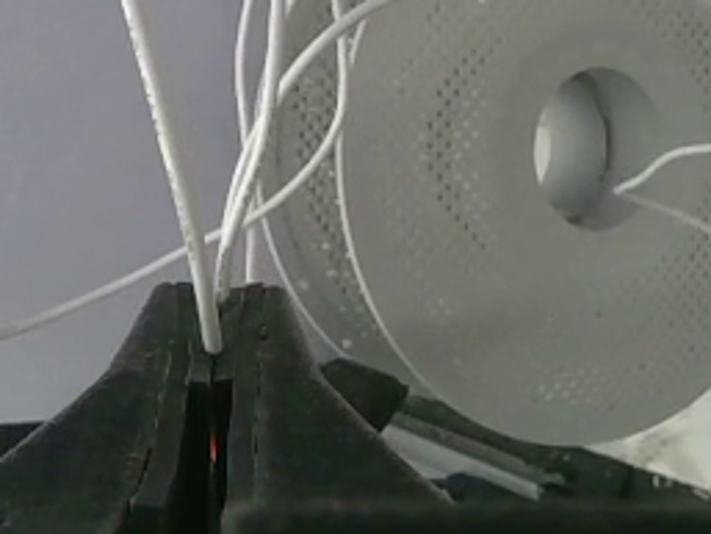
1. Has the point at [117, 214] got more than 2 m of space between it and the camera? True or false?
False
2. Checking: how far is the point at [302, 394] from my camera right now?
I'd estimate 0.102 m.
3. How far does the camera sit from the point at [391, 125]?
0.330 m, roughly.
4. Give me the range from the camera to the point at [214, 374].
It's 0.107 m away.
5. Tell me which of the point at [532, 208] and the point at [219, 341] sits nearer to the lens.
Pretty sure it's the point at [219, 341].
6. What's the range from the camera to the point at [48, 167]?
0.764 m, roughly.
